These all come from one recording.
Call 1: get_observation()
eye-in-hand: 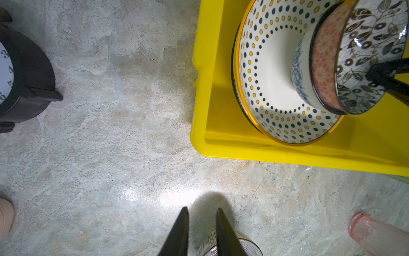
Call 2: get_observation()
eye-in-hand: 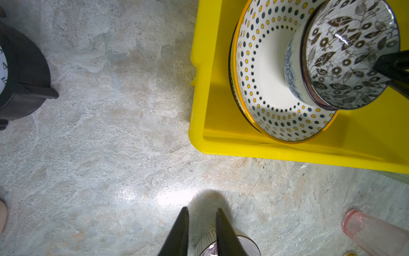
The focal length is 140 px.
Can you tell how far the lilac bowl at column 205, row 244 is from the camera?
205 mm

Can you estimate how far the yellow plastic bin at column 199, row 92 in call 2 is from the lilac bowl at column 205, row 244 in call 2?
197 mm

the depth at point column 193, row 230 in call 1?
253 mm

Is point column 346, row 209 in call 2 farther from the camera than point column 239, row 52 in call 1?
yes

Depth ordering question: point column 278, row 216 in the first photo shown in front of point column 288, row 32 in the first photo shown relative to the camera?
no

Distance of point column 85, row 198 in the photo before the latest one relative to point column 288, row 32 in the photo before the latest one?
370 mm

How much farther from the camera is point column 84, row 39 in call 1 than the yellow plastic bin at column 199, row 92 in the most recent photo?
55 mm

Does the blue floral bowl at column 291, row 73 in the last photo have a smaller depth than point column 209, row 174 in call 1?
yes

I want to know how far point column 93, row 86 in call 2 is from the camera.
194 mm

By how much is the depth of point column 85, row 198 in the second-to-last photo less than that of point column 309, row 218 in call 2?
110 mm

